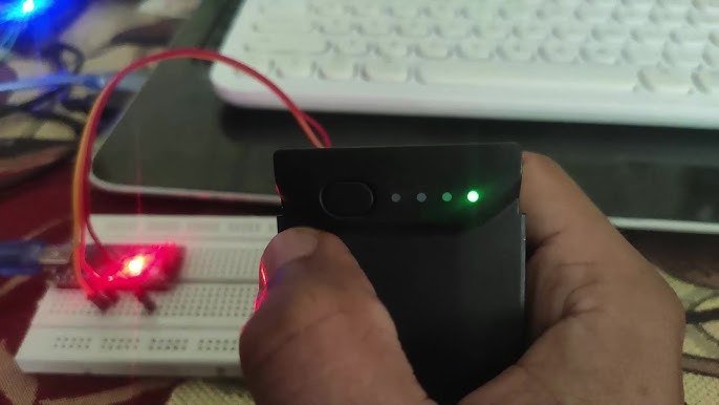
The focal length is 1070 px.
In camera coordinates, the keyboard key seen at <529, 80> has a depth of 0.506 m.
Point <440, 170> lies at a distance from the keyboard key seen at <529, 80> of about 0.130 m.
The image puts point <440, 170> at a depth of 0.396 m.
